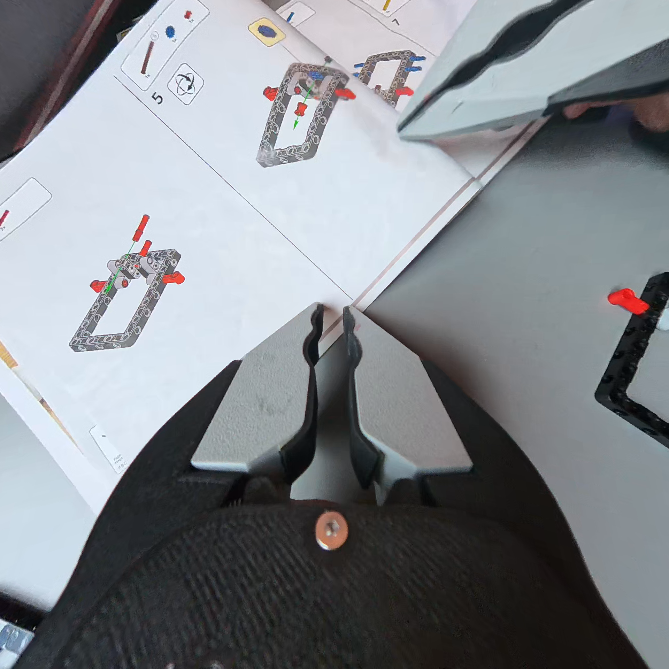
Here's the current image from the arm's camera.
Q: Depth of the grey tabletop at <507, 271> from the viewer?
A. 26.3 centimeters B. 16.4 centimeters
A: B. 16.4 centimeters
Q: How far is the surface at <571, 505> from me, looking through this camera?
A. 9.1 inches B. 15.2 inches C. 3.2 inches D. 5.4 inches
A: D. 5.4 inches
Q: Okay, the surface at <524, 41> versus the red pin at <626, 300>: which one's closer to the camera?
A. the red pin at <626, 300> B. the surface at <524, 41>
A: B. the surface at <524, 41>
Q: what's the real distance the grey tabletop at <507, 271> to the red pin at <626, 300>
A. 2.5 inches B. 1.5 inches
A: A. 2.5 inches
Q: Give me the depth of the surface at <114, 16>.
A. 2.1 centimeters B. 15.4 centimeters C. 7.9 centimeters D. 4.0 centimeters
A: B. 15.4 centimeters
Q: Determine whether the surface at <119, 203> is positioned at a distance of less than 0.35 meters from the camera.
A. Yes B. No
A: A. Yes
